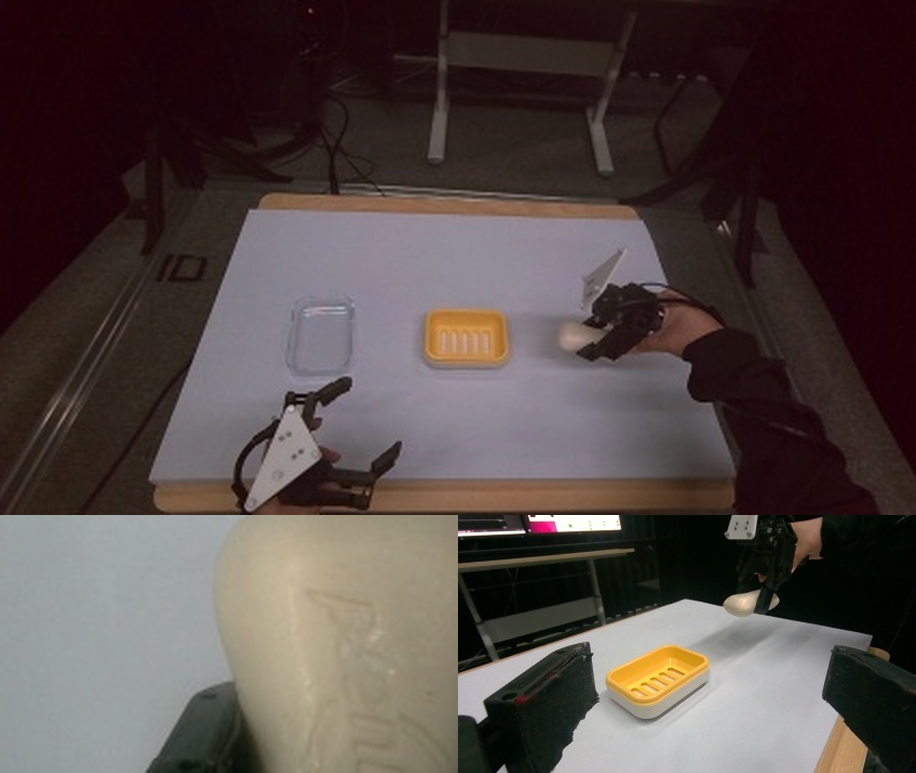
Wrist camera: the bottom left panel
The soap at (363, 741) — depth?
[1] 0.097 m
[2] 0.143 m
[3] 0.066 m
3
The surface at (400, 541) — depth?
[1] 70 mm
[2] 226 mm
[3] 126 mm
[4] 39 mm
1
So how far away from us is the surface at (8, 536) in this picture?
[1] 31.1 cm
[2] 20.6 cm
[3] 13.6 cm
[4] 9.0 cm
2
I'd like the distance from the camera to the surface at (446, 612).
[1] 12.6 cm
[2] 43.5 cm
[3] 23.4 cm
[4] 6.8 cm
4
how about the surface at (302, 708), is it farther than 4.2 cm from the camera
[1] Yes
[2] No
1
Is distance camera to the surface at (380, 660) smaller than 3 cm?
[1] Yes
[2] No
2
